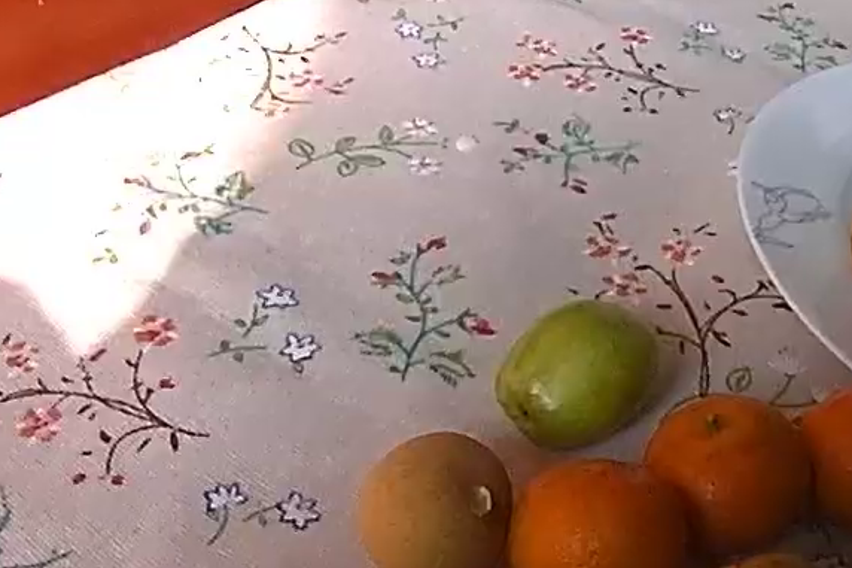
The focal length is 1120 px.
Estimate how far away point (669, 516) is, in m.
0.189
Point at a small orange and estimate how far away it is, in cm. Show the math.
Pixel: (598, 528)
Endpoints: (508, 541), (687, 541)
Span in the image = 687 - 508 = 179 px
Physical span ≈ 3.0 cm
Depth = focal length * physical span / span in the image = 1120 * 3.0 / 179 = 18.8 cm
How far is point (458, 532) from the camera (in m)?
0.186
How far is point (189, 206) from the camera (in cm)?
27.8
